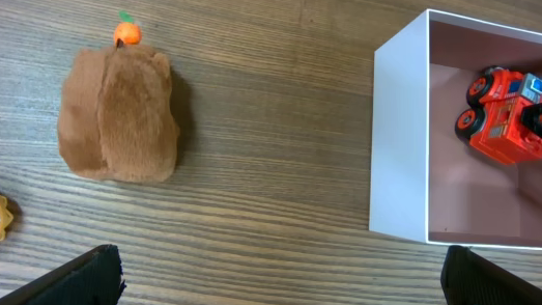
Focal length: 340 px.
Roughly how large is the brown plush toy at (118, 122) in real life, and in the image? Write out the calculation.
Physical span ~ 10.4 cm
Edges: (115, 179), (124, 43)
Span in the image = sqrt((124 - 115)**2 + (179 - 43)**2) = 136 px
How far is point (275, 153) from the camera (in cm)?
32.6
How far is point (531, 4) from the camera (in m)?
0.43
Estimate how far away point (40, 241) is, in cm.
27.2
